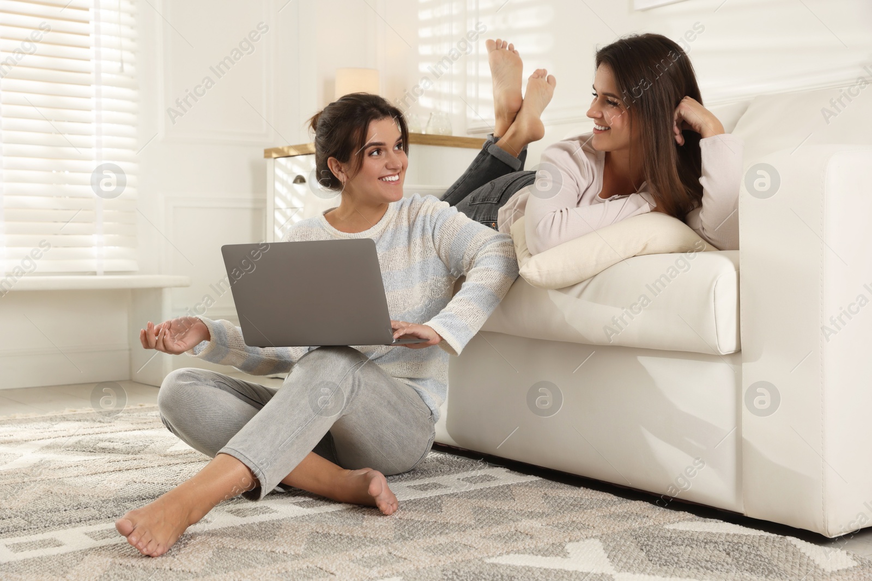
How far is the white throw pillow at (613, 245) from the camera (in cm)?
144.8
